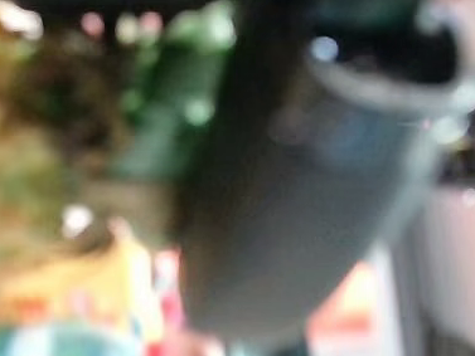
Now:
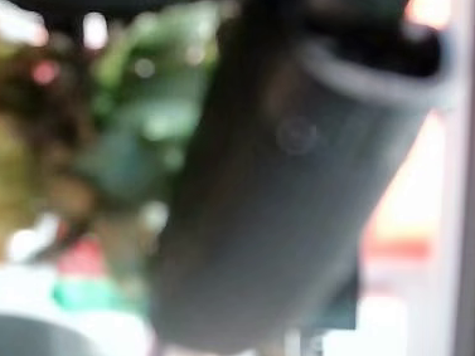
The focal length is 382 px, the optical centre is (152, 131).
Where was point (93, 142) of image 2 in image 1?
moved
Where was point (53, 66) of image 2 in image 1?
moved
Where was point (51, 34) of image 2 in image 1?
on the gripper
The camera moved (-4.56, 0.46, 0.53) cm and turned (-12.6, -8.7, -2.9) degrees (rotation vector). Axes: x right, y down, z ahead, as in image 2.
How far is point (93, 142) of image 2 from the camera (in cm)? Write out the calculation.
Same point in image 1: it moved, so can't triangulate
Depth by eye: about 11.0 cm
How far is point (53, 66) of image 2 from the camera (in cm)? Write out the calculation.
Same point in image 1: it moved, so can't triangulate
Depth by eye: about 11.7 cm
